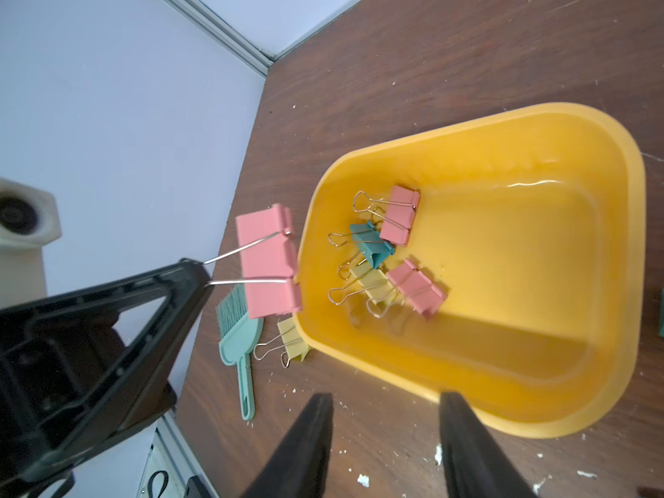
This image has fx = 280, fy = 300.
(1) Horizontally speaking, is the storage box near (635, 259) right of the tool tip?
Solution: Yes.
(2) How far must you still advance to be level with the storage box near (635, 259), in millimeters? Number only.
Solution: 45
